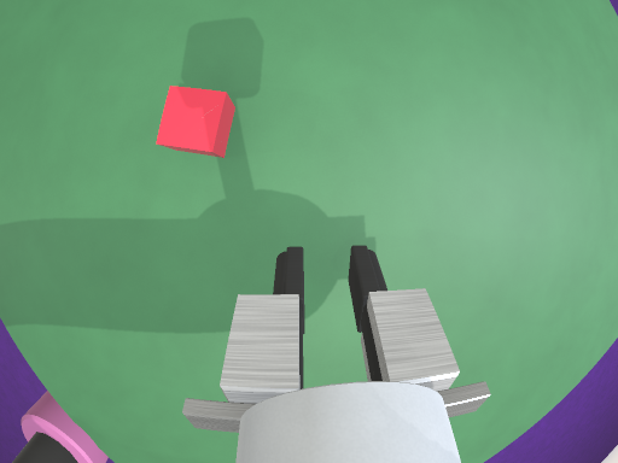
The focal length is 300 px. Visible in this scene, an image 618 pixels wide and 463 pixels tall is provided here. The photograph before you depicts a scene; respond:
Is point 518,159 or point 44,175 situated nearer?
point 44,175

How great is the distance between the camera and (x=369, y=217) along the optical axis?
162mm

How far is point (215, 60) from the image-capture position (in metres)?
0.14

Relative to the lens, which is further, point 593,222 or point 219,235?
point 593,222

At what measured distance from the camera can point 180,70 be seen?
13.9 cm

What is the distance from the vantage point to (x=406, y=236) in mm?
165

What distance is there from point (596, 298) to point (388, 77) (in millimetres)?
294

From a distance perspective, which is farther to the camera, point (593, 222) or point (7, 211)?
point (593, 222)

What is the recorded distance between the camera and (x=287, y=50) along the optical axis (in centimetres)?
14.3

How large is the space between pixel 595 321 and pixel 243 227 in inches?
13.92

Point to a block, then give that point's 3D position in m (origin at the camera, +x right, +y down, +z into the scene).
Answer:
(196, 121), at (-0.049, -0.048, 0.119)

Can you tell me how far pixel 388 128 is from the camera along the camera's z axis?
0.509 feet

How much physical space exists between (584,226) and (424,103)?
187 millimetres

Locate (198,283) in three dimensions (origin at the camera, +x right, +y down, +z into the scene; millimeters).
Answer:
(-62, 29, 158)

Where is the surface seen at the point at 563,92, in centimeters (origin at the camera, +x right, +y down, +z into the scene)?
(20.5, -11.3, 16.2)

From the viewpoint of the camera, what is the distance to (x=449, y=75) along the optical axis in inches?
6.03

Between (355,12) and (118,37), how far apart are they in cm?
14.4

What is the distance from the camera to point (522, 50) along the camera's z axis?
154 millimetres
